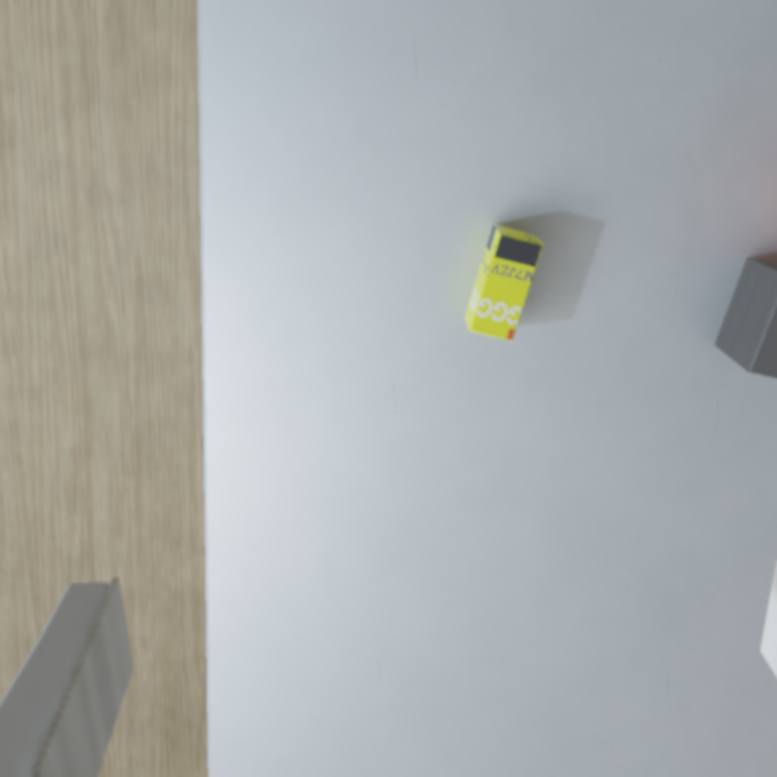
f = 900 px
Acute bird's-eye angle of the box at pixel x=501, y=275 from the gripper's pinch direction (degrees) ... 74
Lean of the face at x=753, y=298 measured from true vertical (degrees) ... 0
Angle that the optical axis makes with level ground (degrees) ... 71
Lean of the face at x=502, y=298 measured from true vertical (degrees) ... 90
